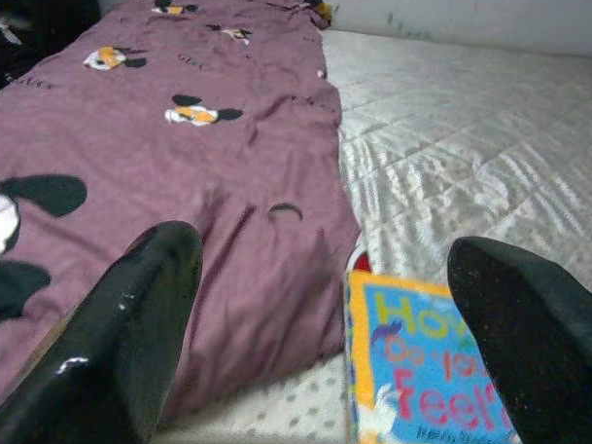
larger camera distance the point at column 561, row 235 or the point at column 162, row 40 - the point at column 162, row 40
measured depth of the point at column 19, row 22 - 104.1 cm
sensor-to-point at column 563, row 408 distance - 6.1 cm
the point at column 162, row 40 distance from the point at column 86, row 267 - 76.5 cm
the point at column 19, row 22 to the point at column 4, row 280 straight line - 99.8 cm
